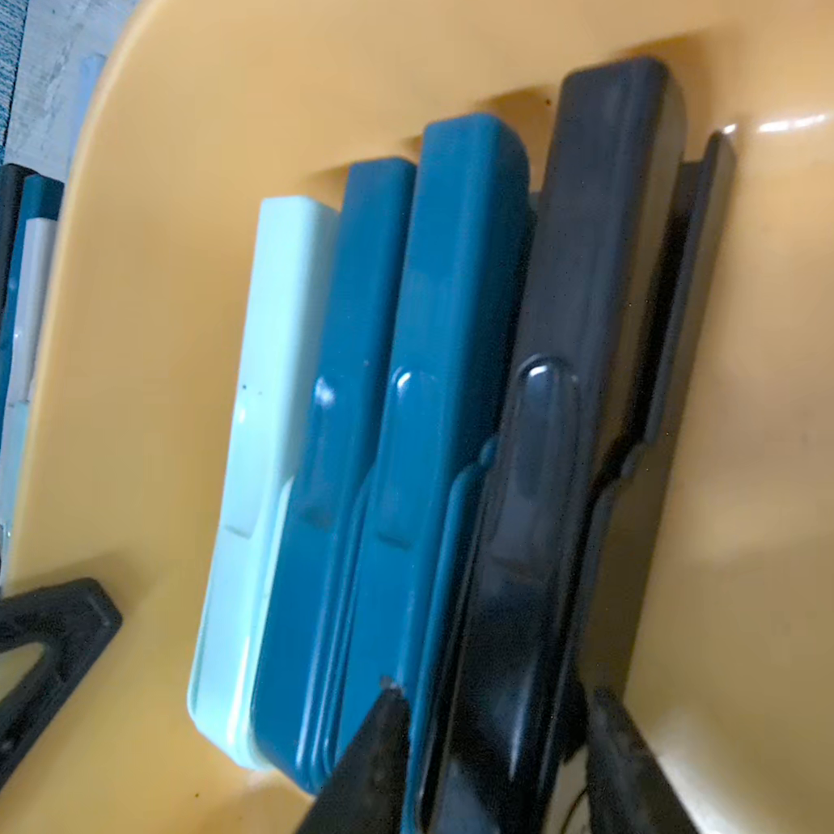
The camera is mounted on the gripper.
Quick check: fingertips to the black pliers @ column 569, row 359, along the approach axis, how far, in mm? 27 mm.
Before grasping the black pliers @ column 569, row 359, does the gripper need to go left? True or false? False.
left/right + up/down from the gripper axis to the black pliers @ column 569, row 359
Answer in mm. Right: 12 mm, up: 54 mm.
